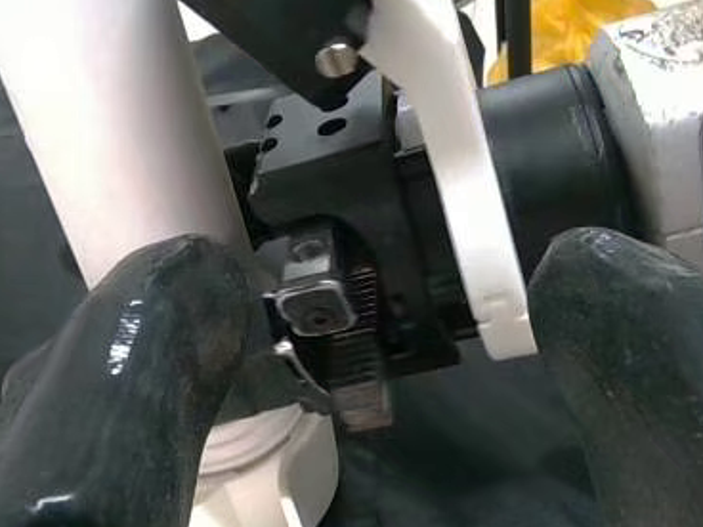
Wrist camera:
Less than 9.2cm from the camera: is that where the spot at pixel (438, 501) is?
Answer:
No
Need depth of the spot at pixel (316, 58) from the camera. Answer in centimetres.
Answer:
The spot at pixel (316, 58) sits 11.4cm from the camera.
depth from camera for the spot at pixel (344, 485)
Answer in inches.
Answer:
Seen from the camera, the spot at pixel (344, 485) lies at a depth of 9.1in.
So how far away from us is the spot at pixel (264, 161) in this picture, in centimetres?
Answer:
The spot at pixel (264, 161) has a depth from the camera of 14.7cm.
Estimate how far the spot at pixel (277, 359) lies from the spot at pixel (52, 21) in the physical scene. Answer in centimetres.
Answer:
The real-world distance between the spot at pixel (52, 21) and the spot at pixel (277, 359) is approximately 7.1cm.
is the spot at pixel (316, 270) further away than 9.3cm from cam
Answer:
Yes
